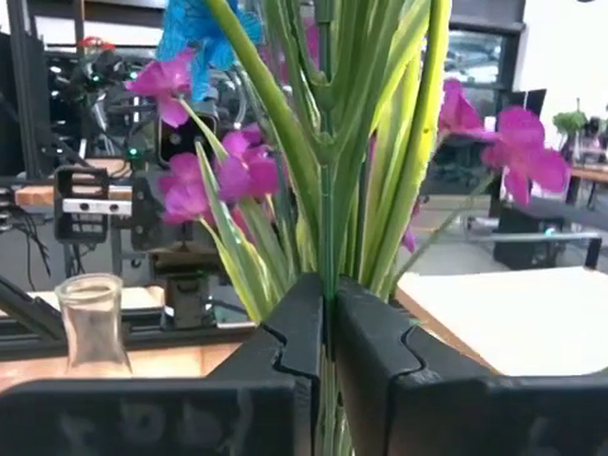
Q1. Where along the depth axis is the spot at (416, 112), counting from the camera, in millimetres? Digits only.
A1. 106

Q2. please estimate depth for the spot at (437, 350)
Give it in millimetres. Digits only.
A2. 66

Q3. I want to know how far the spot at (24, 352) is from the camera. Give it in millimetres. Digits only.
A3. 435

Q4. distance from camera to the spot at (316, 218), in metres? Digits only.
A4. 0.106

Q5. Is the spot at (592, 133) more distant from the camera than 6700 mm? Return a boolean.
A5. false

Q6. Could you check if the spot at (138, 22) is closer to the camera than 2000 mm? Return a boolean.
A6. false

